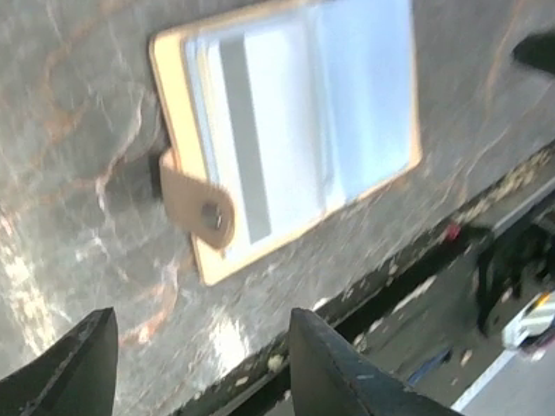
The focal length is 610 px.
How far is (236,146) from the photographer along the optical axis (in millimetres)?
249

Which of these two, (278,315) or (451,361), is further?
(451,361)

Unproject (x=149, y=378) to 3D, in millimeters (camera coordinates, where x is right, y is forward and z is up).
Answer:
(-54, 247, -72)

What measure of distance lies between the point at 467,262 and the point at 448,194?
57 mm

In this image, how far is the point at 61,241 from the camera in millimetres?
208

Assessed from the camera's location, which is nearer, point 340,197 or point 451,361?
point 340,197

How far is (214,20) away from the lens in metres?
0.240

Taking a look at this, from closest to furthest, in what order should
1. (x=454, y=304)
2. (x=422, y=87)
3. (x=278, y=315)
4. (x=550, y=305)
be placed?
1. (x=278, y=315)
2. (x=422, y=87)
3. (x=454, y=304)
4. (x=550, y=305)

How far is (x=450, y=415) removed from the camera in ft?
0.287

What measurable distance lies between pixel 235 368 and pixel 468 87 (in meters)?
0.225

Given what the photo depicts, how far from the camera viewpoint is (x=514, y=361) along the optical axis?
516 mm

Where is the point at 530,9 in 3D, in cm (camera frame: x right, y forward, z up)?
(16.3, 42.5, 12.9)

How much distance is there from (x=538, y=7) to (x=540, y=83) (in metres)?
0.053

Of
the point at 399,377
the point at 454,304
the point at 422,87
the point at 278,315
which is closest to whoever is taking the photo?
the point at 278,315

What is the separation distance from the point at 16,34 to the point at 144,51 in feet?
0.157

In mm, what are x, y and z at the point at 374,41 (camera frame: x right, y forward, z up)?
(45, 306, 80)

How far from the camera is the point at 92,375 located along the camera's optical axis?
108 millimetres

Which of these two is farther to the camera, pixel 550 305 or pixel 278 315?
pixel 550 305

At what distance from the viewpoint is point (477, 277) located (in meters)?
0.439

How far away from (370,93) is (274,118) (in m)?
0.067

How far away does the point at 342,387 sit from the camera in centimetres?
9.5

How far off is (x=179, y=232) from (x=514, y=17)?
28.5 cm

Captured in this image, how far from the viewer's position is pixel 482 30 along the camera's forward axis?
387 mm
